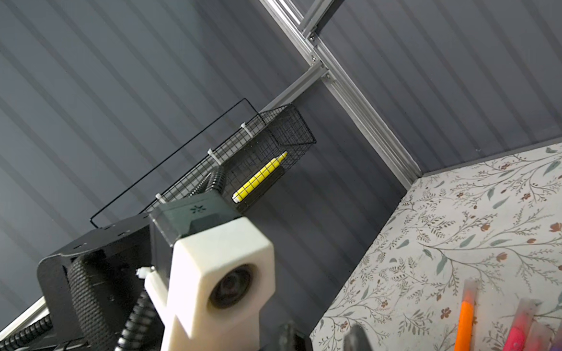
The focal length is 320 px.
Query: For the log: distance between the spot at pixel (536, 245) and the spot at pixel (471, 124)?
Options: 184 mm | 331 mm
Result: 331 mm
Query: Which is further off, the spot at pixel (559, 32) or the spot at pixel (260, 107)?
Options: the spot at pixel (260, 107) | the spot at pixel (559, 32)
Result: the spot at pixel (260, 107)
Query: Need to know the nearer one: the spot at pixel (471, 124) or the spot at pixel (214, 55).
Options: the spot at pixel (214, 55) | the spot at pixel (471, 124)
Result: the spot at pixel (471, 124)
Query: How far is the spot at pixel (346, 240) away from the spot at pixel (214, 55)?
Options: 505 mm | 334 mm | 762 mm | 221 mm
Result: 505 mm
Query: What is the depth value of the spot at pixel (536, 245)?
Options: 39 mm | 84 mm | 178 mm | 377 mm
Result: 377 mm
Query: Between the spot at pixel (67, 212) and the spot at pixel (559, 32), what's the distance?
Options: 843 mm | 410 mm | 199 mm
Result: 843 mm
